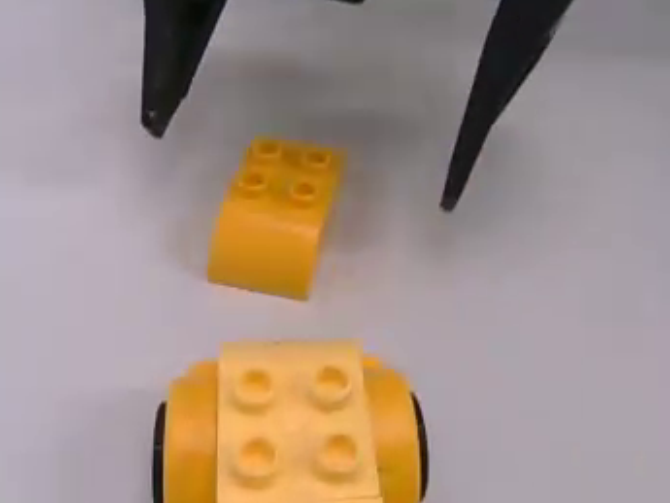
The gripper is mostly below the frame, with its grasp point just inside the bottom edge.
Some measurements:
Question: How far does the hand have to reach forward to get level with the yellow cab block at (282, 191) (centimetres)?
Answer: 14.4 cm.

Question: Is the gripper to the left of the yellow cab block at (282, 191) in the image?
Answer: No.

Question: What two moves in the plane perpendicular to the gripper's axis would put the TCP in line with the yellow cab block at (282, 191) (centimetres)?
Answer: 2.1 cm left, 2.6 cm down.

